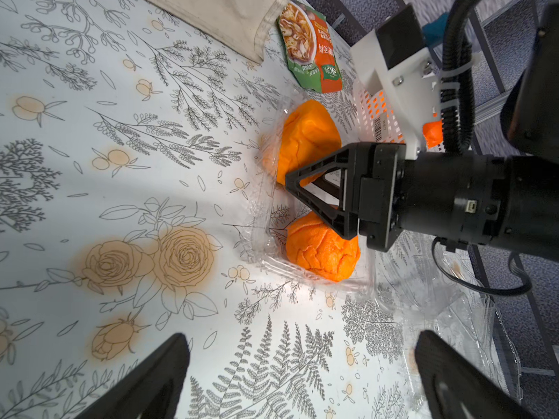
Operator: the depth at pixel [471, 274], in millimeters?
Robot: 578 millimeters
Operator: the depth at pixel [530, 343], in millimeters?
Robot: 529 millimeters
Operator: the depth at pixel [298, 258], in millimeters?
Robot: 202 millimeters
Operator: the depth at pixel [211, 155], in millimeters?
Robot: 214 millimeters
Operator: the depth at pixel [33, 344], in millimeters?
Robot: 124 millimeters
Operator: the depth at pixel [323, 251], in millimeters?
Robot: 191 millimeters
